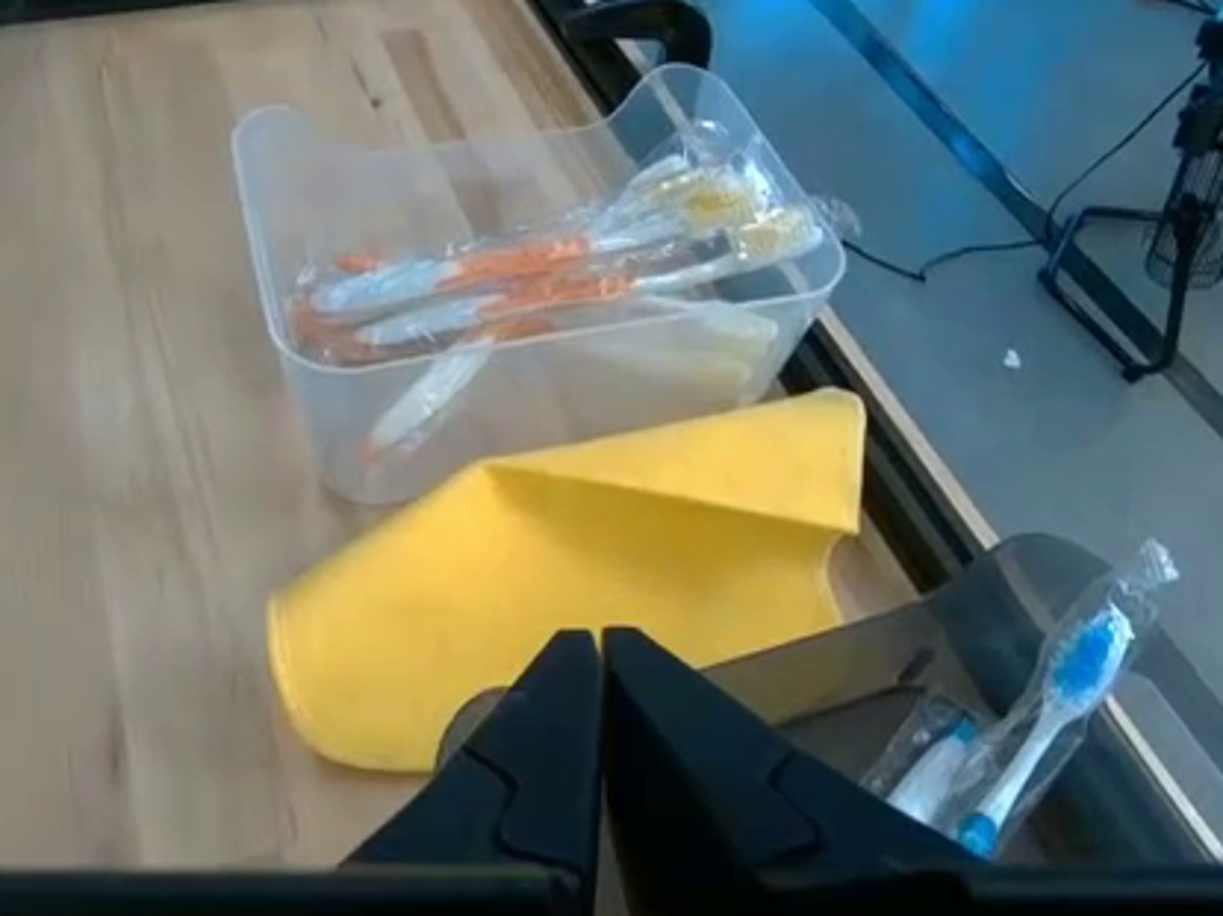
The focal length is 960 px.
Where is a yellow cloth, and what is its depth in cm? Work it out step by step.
Position in the image: (561, 569)
Edge pixels: (275, 677), (862, 471)
Size in pixels = sqrt((862 - 275)^2 + (677 - 471)^2) = 622 px
True size ≈ 20.4 cm
Depth = focal length * true size / size in pixels = 960 * 20.4 / 622 = 31.5 cm
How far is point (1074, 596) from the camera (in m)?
0.258
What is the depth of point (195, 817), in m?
0.282
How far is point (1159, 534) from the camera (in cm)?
150.5
